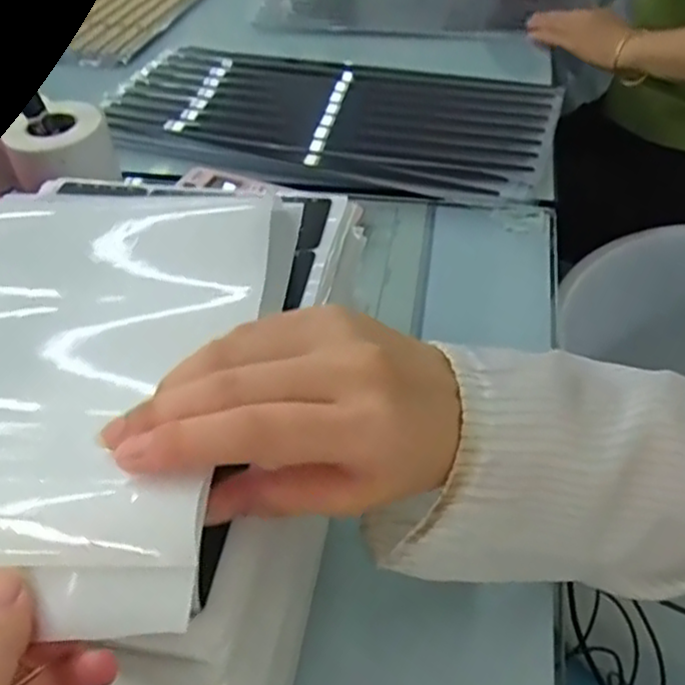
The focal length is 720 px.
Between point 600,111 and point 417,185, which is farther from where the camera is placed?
point 600,111

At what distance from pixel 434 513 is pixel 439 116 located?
534mm

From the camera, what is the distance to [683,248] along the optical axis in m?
0.940

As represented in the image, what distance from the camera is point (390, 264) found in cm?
58.9

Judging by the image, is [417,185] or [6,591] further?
[417,185]

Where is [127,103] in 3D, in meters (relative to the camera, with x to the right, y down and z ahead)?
(-0.233, -0.259, 0.775)

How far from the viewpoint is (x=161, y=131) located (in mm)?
750

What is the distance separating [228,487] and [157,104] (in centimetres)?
63.5

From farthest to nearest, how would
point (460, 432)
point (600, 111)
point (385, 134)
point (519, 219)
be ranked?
point (600, 111), point (385, 134), point (519, 219), point (460, 432)

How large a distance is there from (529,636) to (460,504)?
123mm

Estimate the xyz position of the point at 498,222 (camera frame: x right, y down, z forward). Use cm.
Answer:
(13.6, -10.4, 62.3)

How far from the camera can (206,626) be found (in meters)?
0.251

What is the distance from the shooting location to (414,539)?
0.301m

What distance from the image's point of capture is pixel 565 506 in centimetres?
29.1

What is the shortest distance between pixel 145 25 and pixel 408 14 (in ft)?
1.318

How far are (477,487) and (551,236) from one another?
390 millimetres

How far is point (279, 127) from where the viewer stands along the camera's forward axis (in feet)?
2.414

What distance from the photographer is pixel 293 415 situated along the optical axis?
9.10 inches

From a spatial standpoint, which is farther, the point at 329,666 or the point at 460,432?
the point at 329,666

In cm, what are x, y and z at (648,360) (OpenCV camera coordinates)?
(44.0, 2.5, 103.0)

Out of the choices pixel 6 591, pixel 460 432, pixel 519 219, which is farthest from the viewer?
pixel 519 219

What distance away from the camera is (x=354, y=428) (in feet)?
0.768

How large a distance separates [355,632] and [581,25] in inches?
30.37
